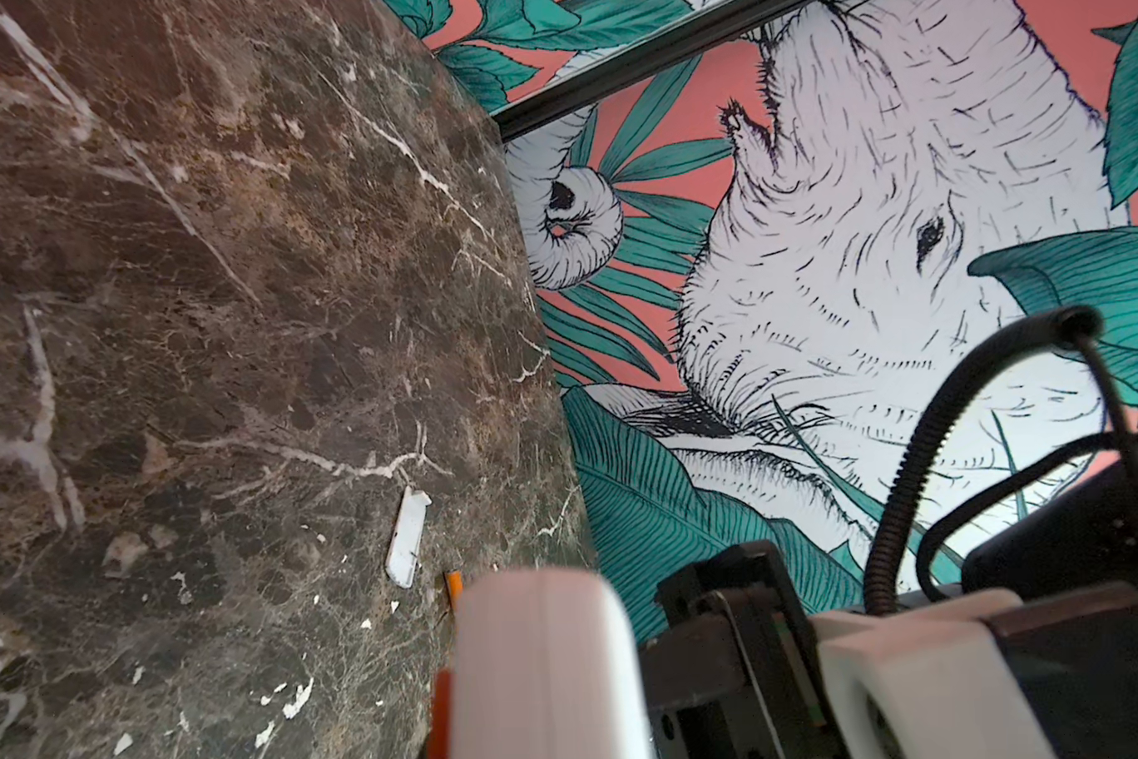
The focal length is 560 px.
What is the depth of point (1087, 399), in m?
0.633
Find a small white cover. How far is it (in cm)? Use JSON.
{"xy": [407, 536], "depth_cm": 35.8}
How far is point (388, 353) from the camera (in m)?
0.389
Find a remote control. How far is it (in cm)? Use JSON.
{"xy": [542, 734], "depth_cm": 6.1}
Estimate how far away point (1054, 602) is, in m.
0.095
